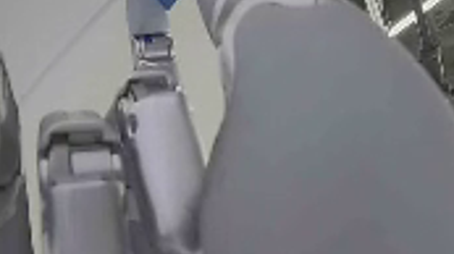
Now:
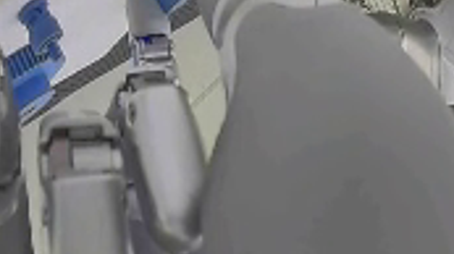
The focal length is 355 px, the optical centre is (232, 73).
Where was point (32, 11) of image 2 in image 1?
out of view
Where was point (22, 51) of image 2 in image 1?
out of view
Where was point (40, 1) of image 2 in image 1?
out of view
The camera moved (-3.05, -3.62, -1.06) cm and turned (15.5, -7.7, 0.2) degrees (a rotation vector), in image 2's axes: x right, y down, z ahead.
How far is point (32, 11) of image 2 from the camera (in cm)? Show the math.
Match in image 1: out of view, so can't triangulate
Depth by eye ≈ 13.0 cm
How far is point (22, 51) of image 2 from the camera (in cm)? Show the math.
Match in image 1: out of view, so can't triangulate
Depth by eye ≈ 15.9 cm
